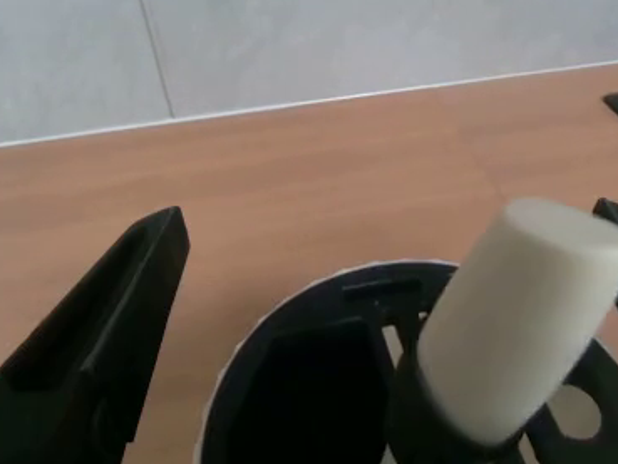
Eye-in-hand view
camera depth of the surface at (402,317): 18.7 cm
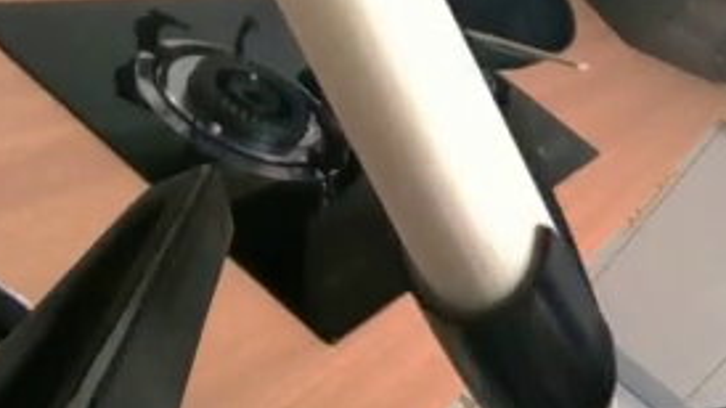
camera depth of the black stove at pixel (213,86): 75.2 cm
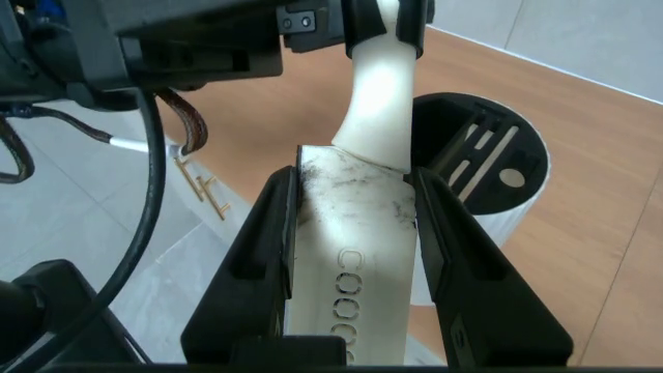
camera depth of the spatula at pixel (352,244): 13.4 cm
